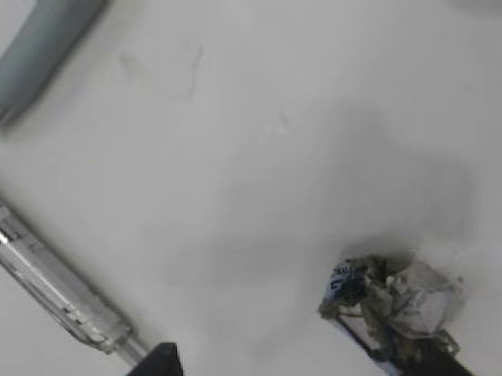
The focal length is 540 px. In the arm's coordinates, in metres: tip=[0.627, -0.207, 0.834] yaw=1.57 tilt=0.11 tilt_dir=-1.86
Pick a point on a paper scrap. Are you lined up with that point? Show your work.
Paper scrap: pixel (392, 309)
Where the gripper would land: (302, 271)
Offset right in the picture ≈ 0.025 m
Offset up in the picture ≈ 0.000 m
Picture right, in the arm's axes = (cos(yaw), sin(yaw)) = (cos(1.57), sin(1.57)) = (0.001, 1.000)
Picture up, in the arm's axes = (-sin(yaw), cos(yaw)) = (-1.000, 0.001)
Move = offset right × picture right + offset up × picture up = 0.025 × (0.001, 1.000) + 0.000 × (-1.000, 0.001) = (0.000, 0.025) m
Goal = tip + move = (0.627, -0.207) + (0.000, 0.025) = (0.627, -0.182) m
Length of the move = √(0.000² + 0.025²) = 0.025 m
Lined up (within 0.02 m)? 0.025 ≥ 0.02, so no
